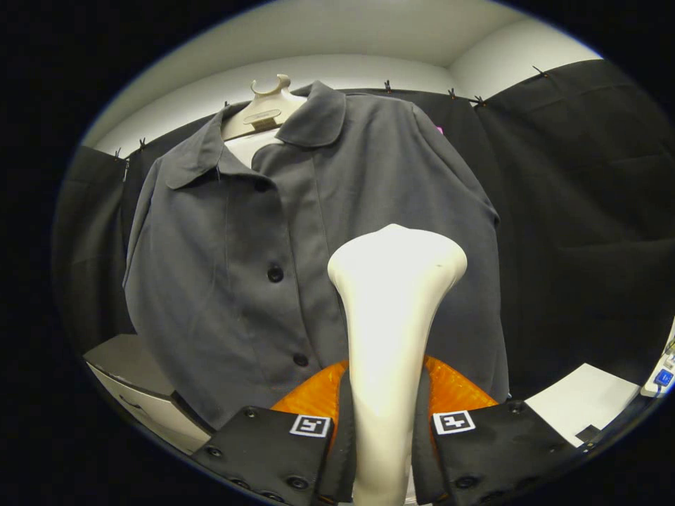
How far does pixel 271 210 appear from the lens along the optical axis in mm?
204

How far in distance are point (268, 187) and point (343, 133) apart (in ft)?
0.350

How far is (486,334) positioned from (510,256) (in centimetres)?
87.0

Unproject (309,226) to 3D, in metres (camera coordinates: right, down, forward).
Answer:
(-0.026, -0.027, 0.209)

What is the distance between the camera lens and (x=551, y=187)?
0.595 m

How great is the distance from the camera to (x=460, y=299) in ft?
0.588

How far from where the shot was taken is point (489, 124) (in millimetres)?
838

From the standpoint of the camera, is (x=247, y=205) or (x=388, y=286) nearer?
(x=388, y=286)

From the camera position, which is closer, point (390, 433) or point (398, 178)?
point (390, 433)

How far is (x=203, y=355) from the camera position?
0.631ft

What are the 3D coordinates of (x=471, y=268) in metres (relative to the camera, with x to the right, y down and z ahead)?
(0.116, 0.015, 0.176)

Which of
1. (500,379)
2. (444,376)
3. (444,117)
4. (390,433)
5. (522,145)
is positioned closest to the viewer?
(390,433)

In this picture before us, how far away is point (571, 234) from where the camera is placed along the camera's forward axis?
0.529 meters

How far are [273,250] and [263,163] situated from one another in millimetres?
103

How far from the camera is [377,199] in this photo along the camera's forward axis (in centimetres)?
21.1

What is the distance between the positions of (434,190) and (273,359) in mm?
244

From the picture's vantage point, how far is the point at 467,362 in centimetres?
17.4
